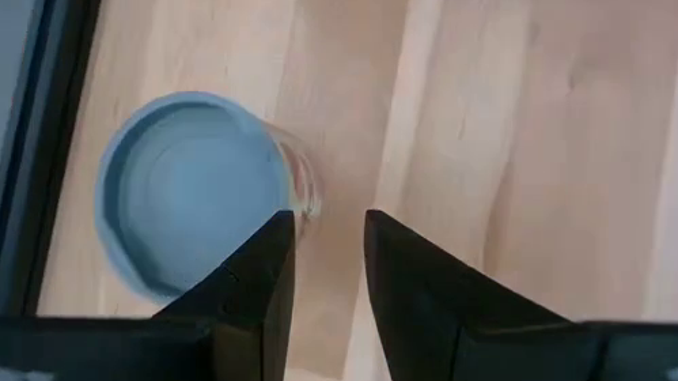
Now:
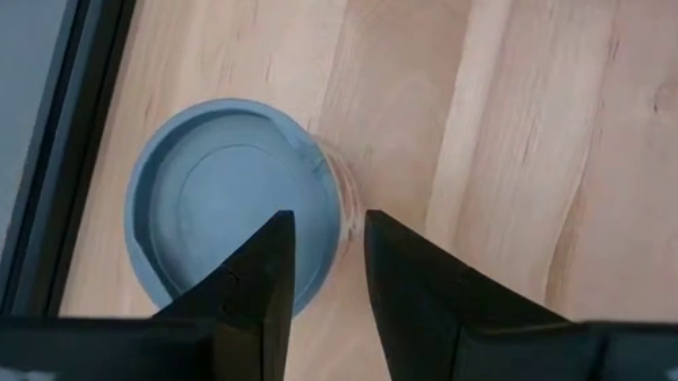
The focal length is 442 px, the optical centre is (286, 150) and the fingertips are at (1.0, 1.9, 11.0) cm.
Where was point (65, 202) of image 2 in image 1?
[40, 196]
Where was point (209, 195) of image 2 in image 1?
[176, 185]
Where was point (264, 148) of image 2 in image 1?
[223, 138]
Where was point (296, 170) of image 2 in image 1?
[254, 158]
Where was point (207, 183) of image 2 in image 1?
[172, 173]
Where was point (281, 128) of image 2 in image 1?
[239, 119]
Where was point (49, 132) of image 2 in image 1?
[21, 130]
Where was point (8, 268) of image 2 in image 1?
out of view
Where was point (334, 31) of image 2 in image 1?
[287, 27]
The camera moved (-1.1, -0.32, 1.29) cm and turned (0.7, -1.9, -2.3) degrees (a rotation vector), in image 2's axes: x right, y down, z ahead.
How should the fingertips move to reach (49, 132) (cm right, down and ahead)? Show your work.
Same point in image 1: (21, 130)
Lens distortion: small
With the camera's turn undone = (21, 130) rotated by (-0.7, 1.9, 2.3) degrees = (42, 126)
Shift in x = 42 - 49 = -7 px, too small to triangulate
Depth by eye ≈ 19.3 cm
Right of the camera ≈ -10.5 cm
Down from the camera ≈ -0.8 cm
From the fingertips = (right, down, depth) - fingertips = (-10.5, -0.8, 19.3) - (1.0, 1.9, 11.0) = (-11.5, -2.7, 8.3) cm
If I closed now, would that point be between the fingertips? no
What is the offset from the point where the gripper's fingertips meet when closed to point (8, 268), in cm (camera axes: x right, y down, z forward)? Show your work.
Same point in image 1: out of view, so can't triangulate
Depth by eye ≈ 19.0 cm
Right of the camera ≈ -12.1 cm
Down from the camera ≈ 5.1 cm
From the fingertips = (right, down, depth) - fingertips = (-12.1, 5.1, 19.0) - (1.0, 1.9, 11.0) = (-13.1, 3.2, 8.0) cm
If I closed now, would that point be between the fingertips? no
